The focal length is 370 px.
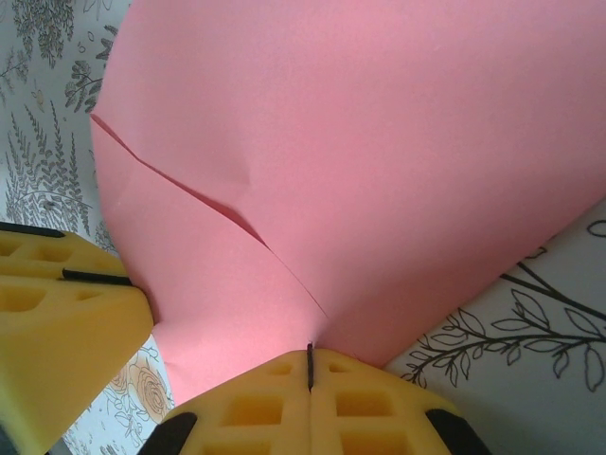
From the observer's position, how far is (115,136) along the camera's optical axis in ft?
0.46

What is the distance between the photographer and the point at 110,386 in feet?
0.64

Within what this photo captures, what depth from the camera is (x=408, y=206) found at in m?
0.07

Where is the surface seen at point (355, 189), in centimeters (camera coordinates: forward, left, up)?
(7.7, -1.0, 0.8)

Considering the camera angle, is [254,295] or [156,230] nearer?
[254,295]

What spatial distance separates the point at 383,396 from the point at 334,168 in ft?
0.15

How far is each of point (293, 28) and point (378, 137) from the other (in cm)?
3.2

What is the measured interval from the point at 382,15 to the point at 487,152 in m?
0.03

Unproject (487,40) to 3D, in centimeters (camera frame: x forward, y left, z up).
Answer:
(5.7, -2.8, 2.9)

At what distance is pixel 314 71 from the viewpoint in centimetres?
7.8

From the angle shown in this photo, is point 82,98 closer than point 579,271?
No

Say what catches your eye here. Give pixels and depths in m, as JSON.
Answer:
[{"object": "paper", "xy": [380, 170], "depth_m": 0.072}]

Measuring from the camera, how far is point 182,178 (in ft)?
0.39

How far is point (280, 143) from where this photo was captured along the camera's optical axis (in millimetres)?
87

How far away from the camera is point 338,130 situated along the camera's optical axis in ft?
0.25

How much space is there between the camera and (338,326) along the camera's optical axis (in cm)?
8.7

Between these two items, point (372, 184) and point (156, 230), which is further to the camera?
point (156, 230)

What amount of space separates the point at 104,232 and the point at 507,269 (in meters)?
0.17
